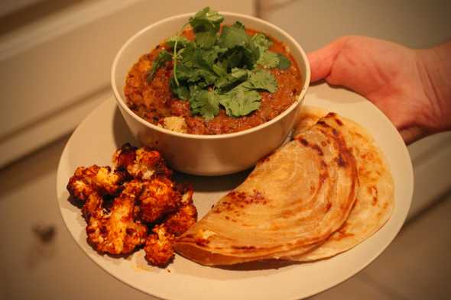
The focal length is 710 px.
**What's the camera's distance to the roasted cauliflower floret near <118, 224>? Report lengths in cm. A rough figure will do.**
50 cm

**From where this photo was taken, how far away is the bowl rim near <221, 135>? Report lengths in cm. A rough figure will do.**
51 cm

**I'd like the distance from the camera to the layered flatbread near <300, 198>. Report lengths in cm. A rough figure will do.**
53 cm

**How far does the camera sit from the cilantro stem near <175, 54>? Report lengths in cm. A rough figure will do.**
56 cm

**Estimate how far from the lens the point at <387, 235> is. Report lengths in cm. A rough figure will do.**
51 cm

